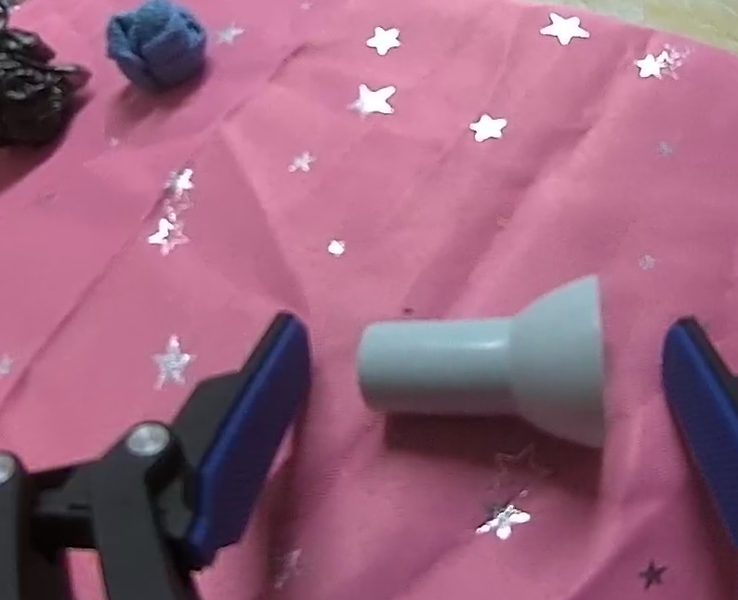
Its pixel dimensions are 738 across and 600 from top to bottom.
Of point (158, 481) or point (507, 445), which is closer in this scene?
point (158, 481)

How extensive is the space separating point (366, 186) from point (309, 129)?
31 mm

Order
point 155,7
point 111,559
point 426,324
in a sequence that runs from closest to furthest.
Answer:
point 111,559
point 426,324
point 155,7

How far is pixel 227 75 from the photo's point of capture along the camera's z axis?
189 millimetres

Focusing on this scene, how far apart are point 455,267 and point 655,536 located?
78mm

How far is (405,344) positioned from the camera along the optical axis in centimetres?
11.3

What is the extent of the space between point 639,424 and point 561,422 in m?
0.025

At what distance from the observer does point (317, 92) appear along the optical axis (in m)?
0.175

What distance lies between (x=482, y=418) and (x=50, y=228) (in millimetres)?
151

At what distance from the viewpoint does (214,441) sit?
0.283 ft

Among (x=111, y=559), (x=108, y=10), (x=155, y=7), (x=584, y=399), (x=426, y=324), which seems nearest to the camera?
(x=111, y=559)

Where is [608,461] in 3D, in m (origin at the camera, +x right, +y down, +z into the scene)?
(0.048, 0.036, 0.110)

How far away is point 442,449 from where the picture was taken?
0.392 ft

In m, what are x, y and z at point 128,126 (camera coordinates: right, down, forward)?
(-0.089, -0.057, 0.188)

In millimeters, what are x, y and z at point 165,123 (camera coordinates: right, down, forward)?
(-73, -57, 184)

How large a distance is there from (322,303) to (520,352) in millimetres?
56

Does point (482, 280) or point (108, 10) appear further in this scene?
point (108, 10)

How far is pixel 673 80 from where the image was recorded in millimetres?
149

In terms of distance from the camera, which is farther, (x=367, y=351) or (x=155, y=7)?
(x=155, y=7)

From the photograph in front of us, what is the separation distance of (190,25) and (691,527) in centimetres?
21.7

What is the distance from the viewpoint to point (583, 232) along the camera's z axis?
0.135 meters

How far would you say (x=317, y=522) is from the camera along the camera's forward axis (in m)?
0.118

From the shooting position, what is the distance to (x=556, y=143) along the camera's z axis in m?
0.148
